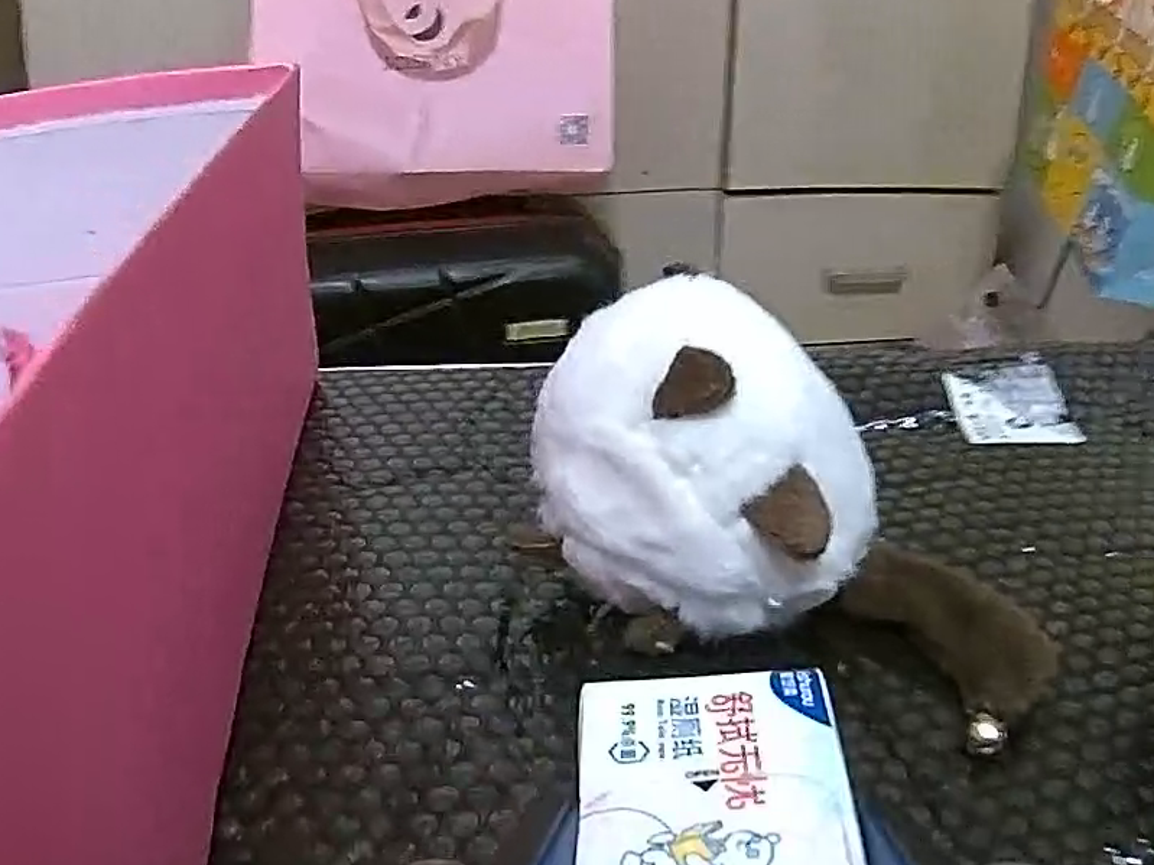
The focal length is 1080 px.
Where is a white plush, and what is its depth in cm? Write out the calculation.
Position in the image: (639, 497)
Endpoints: (604, 310), (786, 623)
Size in pixels = sqrt((786 - 604)**2 + (623 - 310)**2) = 362 px
True size ~ 8.0 cm
Distance from the camera = focal length * true size / size in pixels = 1080 * 8.0 / 362 = 23.9 cm
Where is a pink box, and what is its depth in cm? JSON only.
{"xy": [52, 627], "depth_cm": 12.2}
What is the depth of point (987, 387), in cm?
35.2
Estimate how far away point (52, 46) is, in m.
0.780
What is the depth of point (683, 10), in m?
0.949
